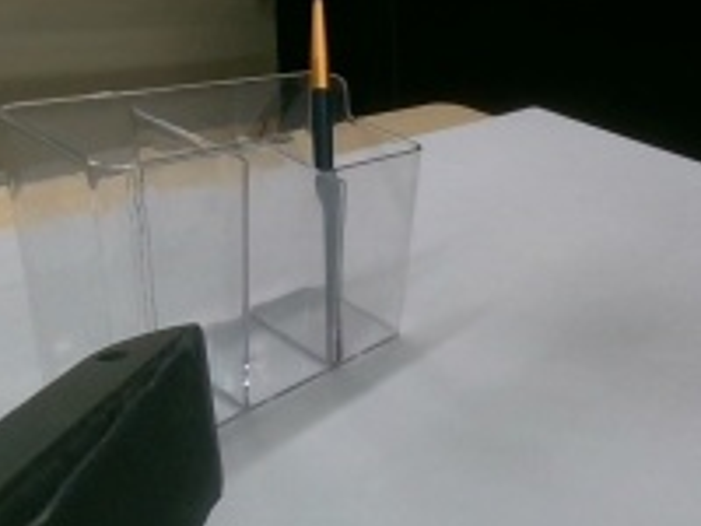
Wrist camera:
need distance point [285, 127] to point [19, 390]
Report lengths in mm.
=> ~134mm
How much greater is the camera distance to point [261, 120] than to point [103, 135] (mm)?
=> ~47mm
So which is further, point [184, 348] or point [19, 390]?
=> point [19, 390]
